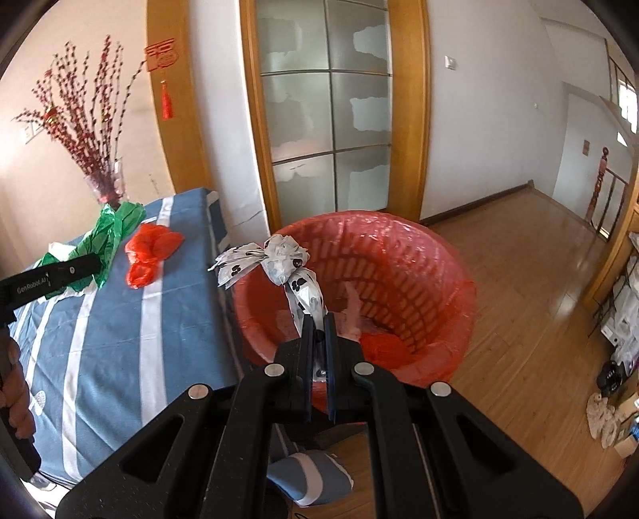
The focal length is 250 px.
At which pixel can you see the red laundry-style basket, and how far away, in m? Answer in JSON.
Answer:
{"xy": [399, 260], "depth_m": 0.384}

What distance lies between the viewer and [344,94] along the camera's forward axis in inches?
47.79

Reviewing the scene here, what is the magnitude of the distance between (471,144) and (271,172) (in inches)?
61.81

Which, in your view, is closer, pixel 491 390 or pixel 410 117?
pixel 491 390

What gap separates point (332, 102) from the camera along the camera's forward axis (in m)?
1.220

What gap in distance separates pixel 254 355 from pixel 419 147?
1.507 m

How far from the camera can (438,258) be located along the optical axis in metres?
0.316

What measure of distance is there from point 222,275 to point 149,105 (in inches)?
36.47

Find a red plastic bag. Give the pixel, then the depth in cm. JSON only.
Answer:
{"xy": [150, 252], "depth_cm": 30.3}

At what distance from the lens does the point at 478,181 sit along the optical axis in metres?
1.789

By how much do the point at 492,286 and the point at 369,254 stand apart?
126.4cm

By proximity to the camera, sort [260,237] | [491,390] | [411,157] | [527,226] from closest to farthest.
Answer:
[491,390] → [260,237] → [411,157] → [527,226]

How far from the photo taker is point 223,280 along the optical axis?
0.165 metres

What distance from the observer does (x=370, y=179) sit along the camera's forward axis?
5.407ft

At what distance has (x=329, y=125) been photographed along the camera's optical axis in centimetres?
130.6

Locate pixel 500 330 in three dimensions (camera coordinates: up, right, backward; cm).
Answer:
(-36.3, 93.0, -97.6)

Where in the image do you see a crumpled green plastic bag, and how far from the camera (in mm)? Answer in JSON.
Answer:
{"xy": [110, 236], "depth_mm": 166}

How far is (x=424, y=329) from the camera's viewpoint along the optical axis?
35.2 centimetres

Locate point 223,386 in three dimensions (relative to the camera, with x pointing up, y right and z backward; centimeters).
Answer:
(-10.3, -7.7, -17.1)

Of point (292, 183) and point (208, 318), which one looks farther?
point (292, 183)
